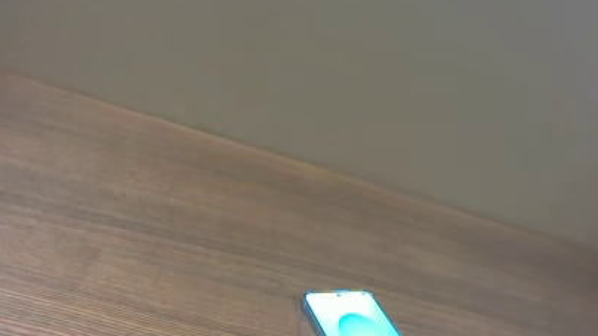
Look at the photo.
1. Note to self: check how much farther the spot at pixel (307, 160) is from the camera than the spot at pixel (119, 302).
32.9 centimeters
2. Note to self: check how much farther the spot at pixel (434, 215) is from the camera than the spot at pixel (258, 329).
29.7 centimeters
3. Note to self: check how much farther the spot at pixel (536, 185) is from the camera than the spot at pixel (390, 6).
10.8 centimeters
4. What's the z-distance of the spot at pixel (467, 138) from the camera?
63.9 centimeters
